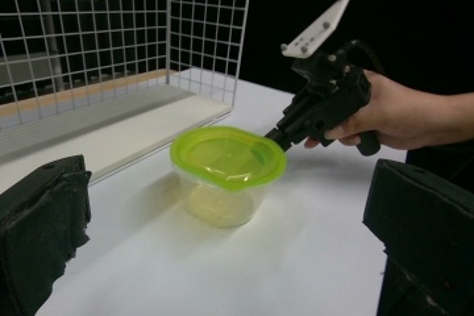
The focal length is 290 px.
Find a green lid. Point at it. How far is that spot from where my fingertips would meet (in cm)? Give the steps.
Where the fingertips would meet: at (224, 177), depth ~ 11.4 cm
Green lid: at (233, 158), depth ~ 27.6 cm
Ahead = object depth - fingertip depth = 27.6 - 11.4 = 16.2 cm
Right of the fingertips ~ 2.3 cm
Down from the fingertips ~ -0.7 cm
Straight-line distance = sqrt(ahead**2 + right**2 + down**2) = sqrt(16.2**2 + 2.3**2 + (-0.7)**2) = 16.4 cm
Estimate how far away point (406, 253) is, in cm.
7.5
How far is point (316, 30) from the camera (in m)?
0.282
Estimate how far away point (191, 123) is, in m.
0.426
